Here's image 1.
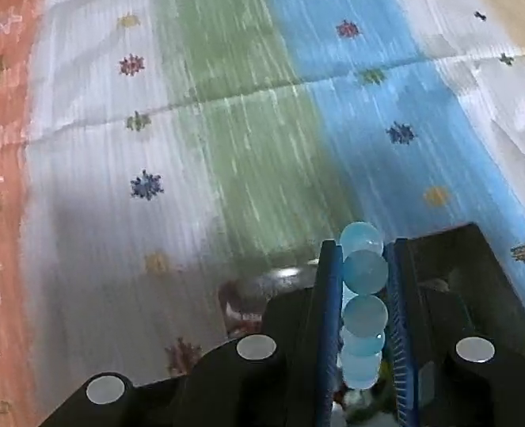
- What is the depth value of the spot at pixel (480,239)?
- approximately 23.5 cm
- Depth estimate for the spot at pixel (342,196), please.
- approximately 32.7 cm
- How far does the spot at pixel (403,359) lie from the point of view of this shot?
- approximately 8.1 cm
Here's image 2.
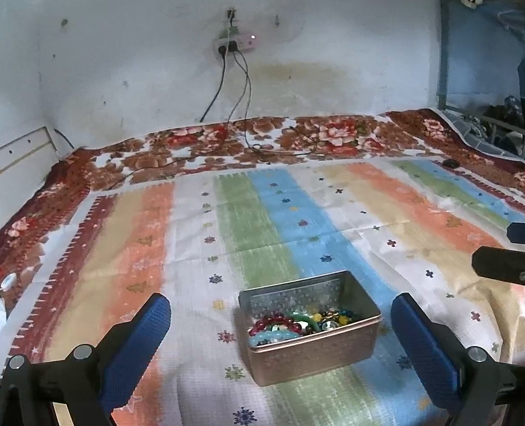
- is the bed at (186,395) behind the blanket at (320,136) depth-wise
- no
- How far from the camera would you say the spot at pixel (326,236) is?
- approximately 51.6 cm
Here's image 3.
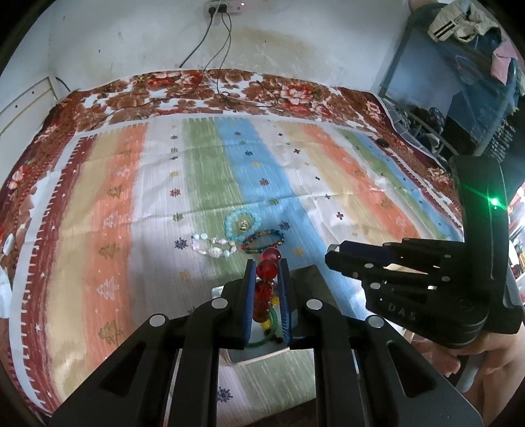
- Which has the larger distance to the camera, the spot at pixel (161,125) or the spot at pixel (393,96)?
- the spot at pixel (393,96)
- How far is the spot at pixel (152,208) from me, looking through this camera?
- approximately 33.4 cm
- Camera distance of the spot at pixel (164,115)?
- approximately 56.4 cm
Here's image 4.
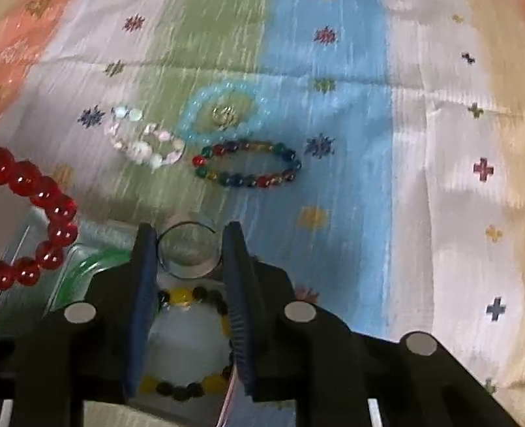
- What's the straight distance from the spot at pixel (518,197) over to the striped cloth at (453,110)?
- approximately 9.4 cm
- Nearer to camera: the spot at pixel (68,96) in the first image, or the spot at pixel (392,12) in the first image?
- the spot at pixel (68,96) in the first image
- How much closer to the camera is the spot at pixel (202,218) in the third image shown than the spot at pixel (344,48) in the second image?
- 77.9 cm
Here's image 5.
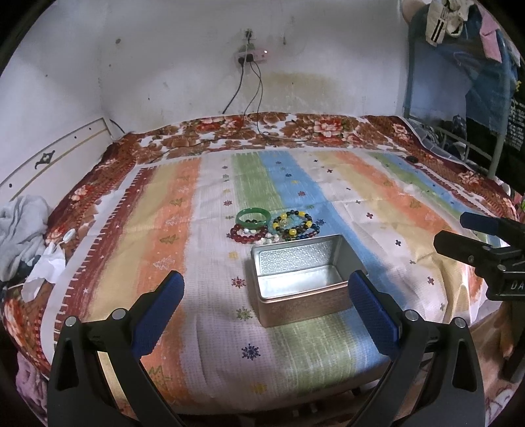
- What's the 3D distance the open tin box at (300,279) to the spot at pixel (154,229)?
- approximately 32.9 cm
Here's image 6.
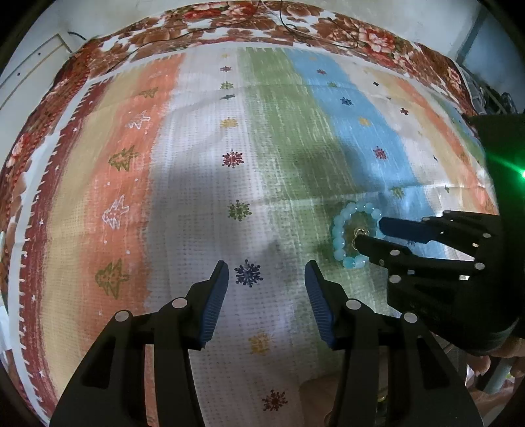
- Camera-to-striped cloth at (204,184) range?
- approximately 19.0 cm
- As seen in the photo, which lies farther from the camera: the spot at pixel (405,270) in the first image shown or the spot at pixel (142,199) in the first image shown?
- the spot at pixel (142,199) in the first image shown
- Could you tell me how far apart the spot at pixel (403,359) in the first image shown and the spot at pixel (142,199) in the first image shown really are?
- approximately 26.3 cm
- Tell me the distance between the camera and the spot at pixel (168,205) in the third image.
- approximately 34.7 cm
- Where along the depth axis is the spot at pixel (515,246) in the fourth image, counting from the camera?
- approximately 26.5 cm
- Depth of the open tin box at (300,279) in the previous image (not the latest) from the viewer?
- approximately 30.9 cm
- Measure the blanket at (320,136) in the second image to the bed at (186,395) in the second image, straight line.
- approximately 105.6 cm
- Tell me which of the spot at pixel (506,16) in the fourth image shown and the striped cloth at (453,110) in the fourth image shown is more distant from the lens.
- the spot at pixel (506,16) in the fourth image shown
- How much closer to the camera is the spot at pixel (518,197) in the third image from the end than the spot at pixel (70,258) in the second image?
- 19.3 cm
